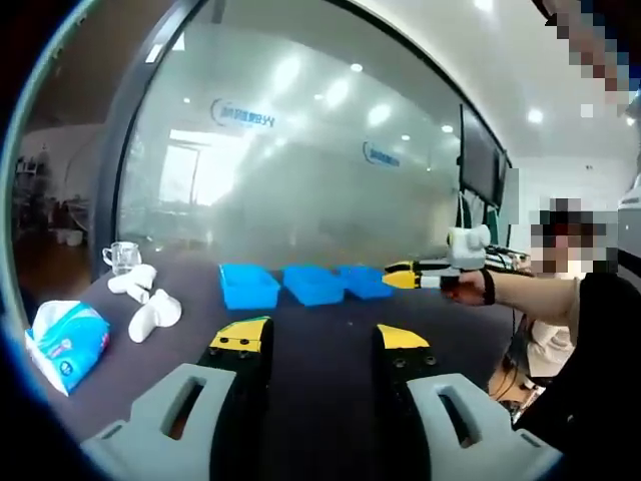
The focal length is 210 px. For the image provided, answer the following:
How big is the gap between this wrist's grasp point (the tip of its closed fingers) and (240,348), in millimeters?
59

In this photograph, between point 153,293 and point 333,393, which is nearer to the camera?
point 333,393

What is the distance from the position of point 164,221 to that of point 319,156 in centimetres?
61.3

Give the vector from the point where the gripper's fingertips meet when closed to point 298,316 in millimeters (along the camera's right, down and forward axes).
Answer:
(-55, 124, 299)

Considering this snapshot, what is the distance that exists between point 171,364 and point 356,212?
83.7 cm

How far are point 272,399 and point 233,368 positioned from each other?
18.6 cm

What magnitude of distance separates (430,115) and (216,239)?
139.8 centimetres

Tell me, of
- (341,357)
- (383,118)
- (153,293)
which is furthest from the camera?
(383,118)

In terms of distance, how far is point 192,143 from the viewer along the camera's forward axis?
546 mm

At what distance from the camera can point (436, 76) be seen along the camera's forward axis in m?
1.132

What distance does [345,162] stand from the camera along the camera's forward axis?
84.3 cm

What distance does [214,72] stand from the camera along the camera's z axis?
0.518 metres

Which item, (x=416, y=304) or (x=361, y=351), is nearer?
(x=361, y=351)

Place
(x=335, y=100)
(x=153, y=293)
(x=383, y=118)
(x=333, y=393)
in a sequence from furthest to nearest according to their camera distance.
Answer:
(x=383, y=118)
(x=335, y=100)
(x=153, y=293)
(x=333, y=393)

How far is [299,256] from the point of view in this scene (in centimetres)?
79.8

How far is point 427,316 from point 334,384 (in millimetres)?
355

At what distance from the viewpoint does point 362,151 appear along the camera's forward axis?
876mm

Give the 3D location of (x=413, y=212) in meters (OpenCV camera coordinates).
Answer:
(0.484, -0.116, 1.102)

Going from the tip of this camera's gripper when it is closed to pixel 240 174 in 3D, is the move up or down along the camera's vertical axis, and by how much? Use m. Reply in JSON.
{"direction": "up", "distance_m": 0.248}

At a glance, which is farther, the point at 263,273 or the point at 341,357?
the point at 263,273

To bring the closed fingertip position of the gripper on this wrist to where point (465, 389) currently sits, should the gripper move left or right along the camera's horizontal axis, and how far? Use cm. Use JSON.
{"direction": "right", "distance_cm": 5.2}

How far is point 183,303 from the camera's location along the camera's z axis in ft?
1.163

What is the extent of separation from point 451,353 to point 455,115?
1748 millimetres

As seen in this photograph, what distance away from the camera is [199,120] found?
0.540 meters

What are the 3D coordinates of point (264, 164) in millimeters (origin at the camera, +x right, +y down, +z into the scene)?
(-210, -238, 682)

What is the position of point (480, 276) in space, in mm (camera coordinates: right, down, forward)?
(267, 73, 289)

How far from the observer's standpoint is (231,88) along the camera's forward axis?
56.7 cm
